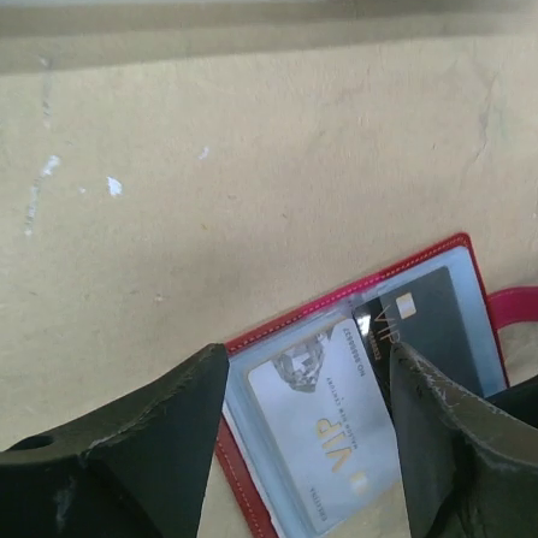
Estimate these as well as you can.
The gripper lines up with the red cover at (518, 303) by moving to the right.
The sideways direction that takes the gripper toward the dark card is right.
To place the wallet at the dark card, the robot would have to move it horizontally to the right in the image.
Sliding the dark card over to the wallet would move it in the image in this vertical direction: down.
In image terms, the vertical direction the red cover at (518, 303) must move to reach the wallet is down.
